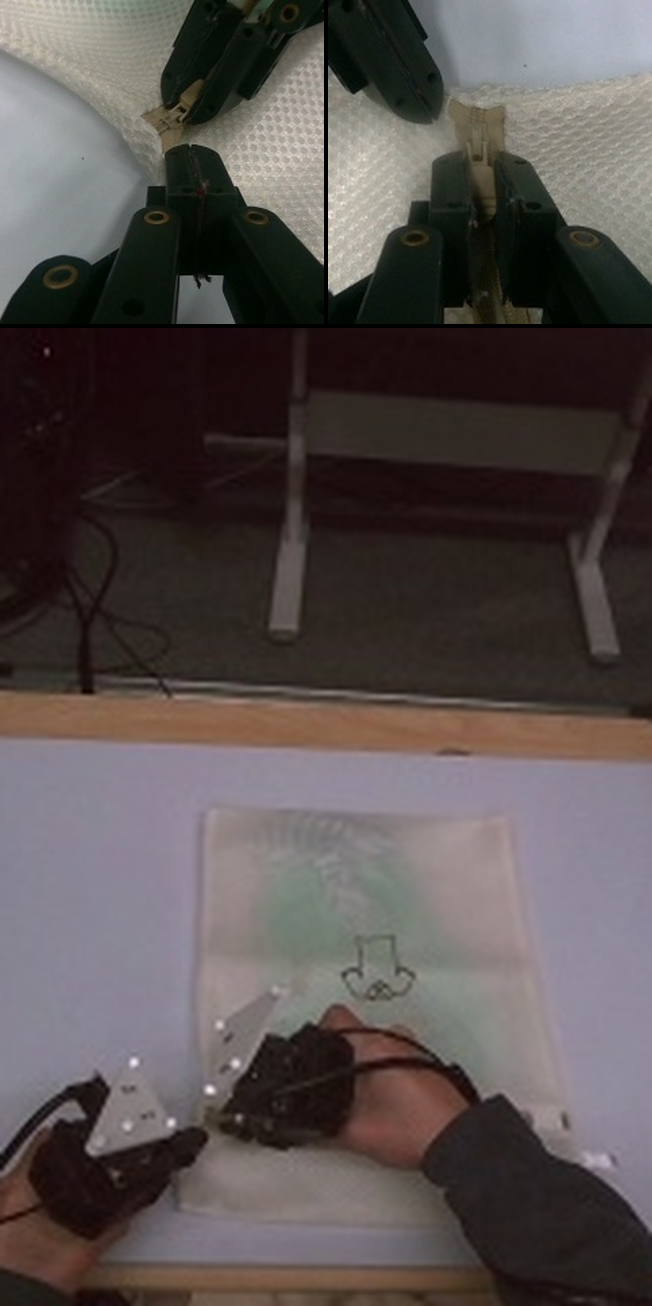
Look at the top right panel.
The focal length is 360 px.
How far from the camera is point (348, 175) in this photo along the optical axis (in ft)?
0.361

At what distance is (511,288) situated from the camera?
0.075 m

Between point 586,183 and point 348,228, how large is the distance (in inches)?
3.07

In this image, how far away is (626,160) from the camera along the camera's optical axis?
0.124 metres

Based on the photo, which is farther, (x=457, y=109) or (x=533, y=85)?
(x=533, y=85)

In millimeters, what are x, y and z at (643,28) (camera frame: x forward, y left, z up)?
(138, -55, 49)

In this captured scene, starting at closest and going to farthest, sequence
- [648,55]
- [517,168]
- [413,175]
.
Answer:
[517,168] < [413,175] < [648,55]

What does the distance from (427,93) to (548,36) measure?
2.31 inches

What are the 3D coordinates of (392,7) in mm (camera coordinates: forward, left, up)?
(83, 24, 37)

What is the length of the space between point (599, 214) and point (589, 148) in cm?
2.2

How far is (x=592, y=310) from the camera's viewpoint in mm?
55

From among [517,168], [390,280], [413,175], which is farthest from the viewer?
[413,175]

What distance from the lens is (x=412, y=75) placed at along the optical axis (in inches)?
3.62

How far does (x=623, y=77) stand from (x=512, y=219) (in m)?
0.083

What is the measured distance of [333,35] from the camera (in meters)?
0.086

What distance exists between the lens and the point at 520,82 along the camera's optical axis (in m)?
0.127

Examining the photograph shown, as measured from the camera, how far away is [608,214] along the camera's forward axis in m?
0.119

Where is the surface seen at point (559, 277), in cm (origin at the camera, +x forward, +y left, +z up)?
(6.7, -1.3, -2.1)

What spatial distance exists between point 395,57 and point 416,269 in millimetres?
54

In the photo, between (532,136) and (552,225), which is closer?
(552,225)

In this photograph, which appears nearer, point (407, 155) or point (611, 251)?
point (611, 251)

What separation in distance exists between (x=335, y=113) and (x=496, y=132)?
0.054 m

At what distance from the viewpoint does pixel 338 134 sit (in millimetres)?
112
